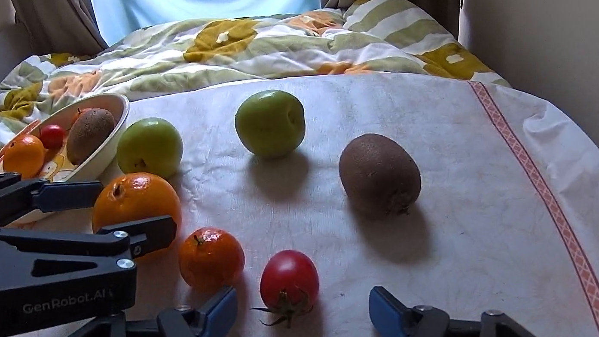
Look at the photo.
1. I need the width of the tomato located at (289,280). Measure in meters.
0.029
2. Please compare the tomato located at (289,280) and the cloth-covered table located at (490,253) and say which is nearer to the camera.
tomato
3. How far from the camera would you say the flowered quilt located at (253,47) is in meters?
0.786
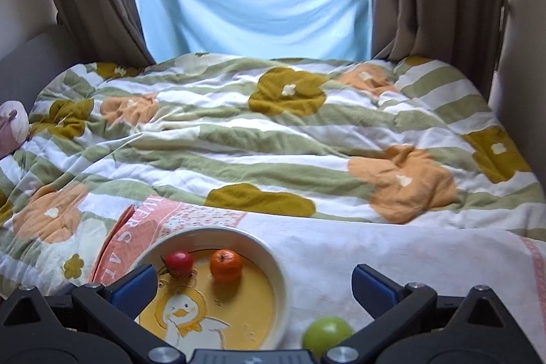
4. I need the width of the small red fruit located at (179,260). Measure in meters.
0.034
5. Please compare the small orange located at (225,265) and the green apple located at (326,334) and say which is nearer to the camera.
green apple
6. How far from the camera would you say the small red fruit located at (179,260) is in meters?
0.352
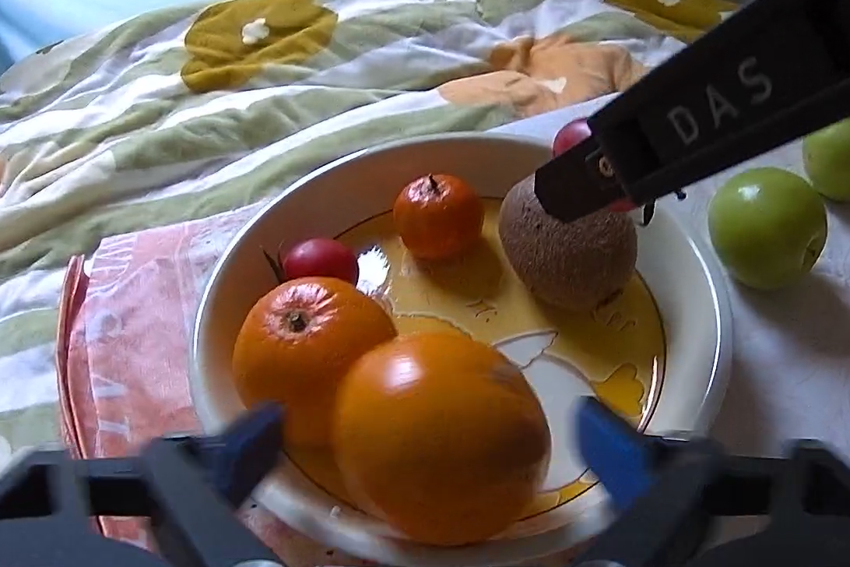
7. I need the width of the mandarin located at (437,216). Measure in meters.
0.038
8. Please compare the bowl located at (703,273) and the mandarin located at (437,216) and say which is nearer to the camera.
bowl
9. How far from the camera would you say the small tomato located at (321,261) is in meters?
0.229
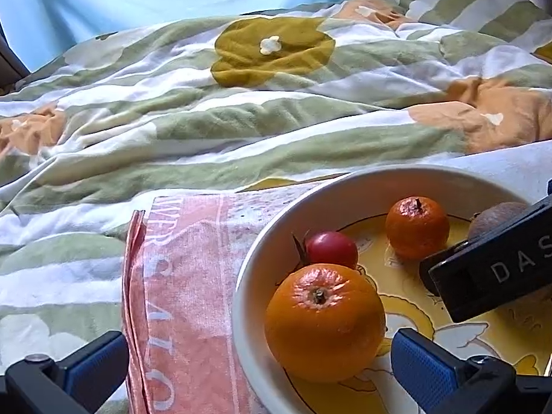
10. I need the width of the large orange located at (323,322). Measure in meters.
0.056
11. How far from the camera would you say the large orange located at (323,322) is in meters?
0.195
